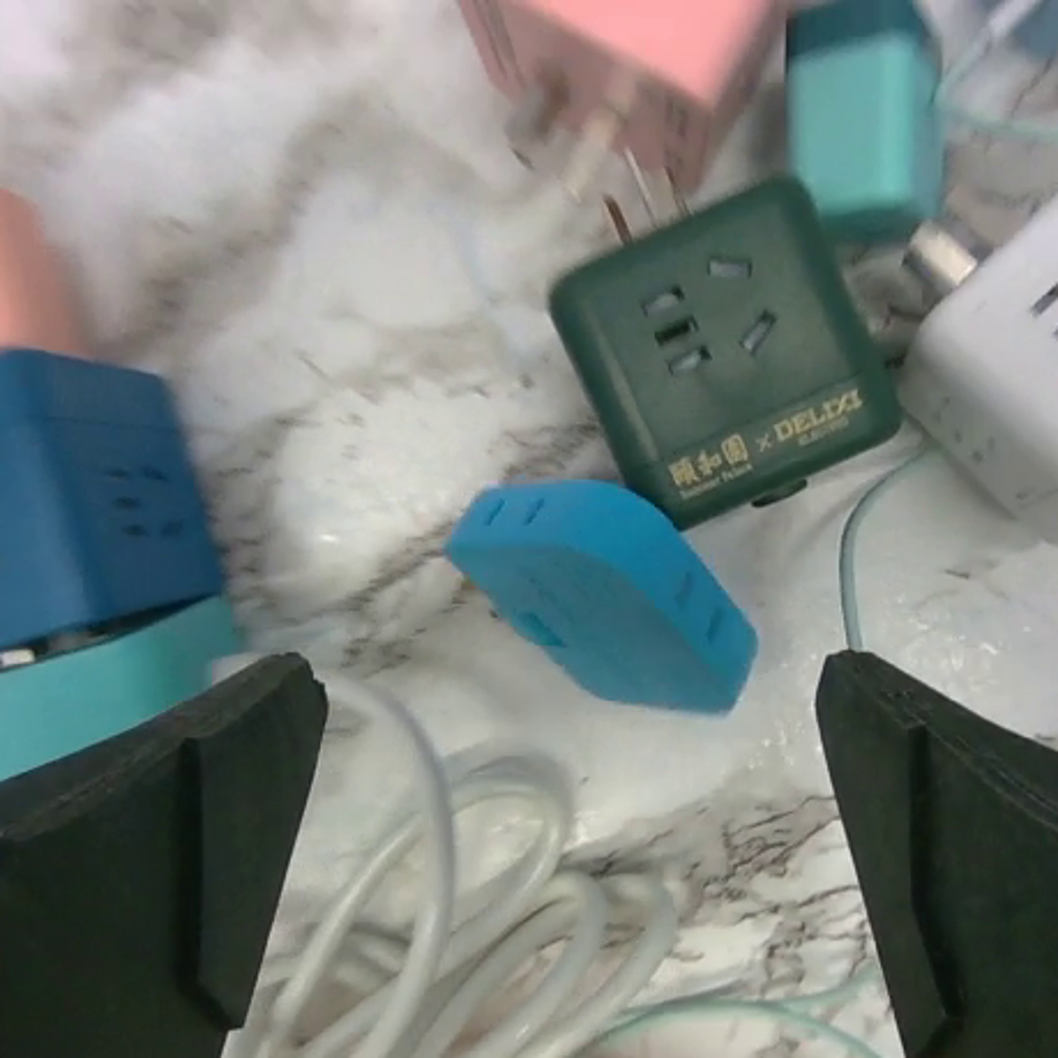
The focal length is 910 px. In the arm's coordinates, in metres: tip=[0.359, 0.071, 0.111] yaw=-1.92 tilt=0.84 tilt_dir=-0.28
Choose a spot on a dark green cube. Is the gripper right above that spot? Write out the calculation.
Dark green cube: pixel (724, 356)
Spot straight below the gripper: (610, 619)
Offset right in the image ≈ 0.027 m
Offset up in the image ≈ 0.057 m
Image right, in the arm's axes = (cos(yaw), sin(yaw)) = (cos(-1.92), sin(-1.92)) = (-0.342, -0.940)
Image up, in the arm's axes = (-sin(yaw), cos(yaw)) = (0.940, -0.342)
Move = offset right × image right + offset up × image up = 0.027 × (-0.342, -0.940) + 0.057 × (0.940, -0.342) = (0.044, -0.045) m
Goal = tip + move = (0.359, 0.071) + (0.044, -0.045) = (0.403, 0.026) m
Distance to move = √(0.044² + (-0.045)²) = 0.063 m
Lined up (within 0.02 m)? 0.063 ≥ 0.02, so no
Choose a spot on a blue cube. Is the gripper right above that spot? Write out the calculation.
Blue cube: pixel (33, 508)
Spot straight below the gripper: (610, 619)
Offset right in the image ≈ -0.113 m
Offset up in the image ≈ 0.029 m
Image right, in the arm's axes = (cos(yaw), sin(yaw)) = (cos(-1.92), sin(-1.92)) = (-0.342, -0.940)
Image up, in the arm's axes = (-sin(yaw), cos(yaw)) = (0.940, -0.342)
Move = offset right × image right + offset up × image up = -0.113 × (-0.342, -0.940) + 0.029 × (0.940, -0.342) = (0.066, 0.096) m
Goal = tip + move = (0.359, 0.071) + (0.066, 0.096) = (0.425, 0.167) m
Distance to move = √(0.066² + 0.096²) = 0.116 m
Lined up (within 0.02 m)? 0.116 ≥ 0.02, so no
